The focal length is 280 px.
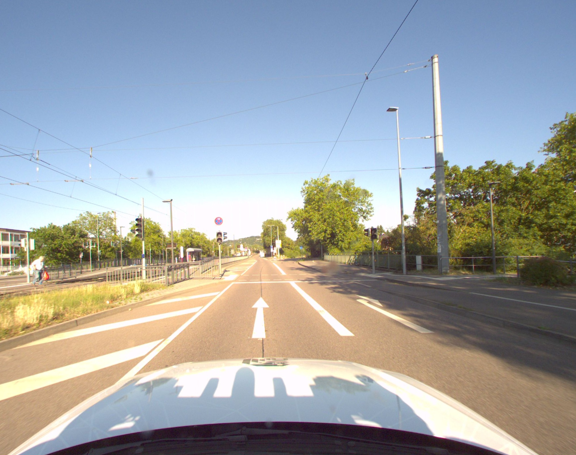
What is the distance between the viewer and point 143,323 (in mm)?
5962

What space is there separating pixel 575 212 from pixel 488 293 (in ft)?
56.0

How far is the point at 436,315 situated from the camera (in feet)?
22.5

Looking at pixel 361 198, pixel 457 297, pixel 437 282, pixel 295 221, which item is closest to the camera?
pixel 457 297

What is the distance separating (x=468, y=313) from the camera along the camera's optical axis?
6845 mm

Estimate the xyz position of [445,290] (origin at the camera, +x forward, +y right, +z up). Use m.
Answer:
(10.26, 5.46, -2.23)

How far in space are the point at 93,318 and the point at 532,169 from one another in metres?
28.9

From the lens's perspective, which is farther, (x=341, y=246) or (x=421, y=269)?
(x=341, y=246)

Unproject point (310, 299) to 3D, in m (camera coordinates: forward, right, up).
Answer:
(9.23, 0.69, -2.38)

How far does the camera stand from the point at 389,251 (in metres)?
23.8

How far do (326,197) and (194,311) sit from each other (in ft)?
152

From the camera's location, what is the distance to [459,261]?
16.9 m

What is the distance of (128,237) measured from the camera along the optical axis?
7115 cm

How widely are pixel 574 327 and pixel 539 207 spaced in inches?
911

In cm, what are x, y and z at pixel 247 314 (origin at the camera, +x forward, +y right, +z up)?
(696, -106, -221)

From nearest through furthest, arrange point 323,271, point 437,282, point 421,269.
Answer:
point 437,282, point 421,269, point 323,271

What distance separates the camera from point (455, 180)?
1114 inches

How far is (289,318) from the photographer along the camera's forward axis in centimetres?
655

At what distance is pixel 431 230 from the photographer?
1904cm

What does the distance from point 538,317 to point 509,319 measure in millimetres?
581

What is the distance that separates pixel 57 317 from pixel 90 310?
886mm

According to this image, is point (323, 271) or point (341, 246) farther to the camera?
point (341, 246)

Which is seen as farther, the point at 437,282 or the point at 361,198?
the point at 361,198
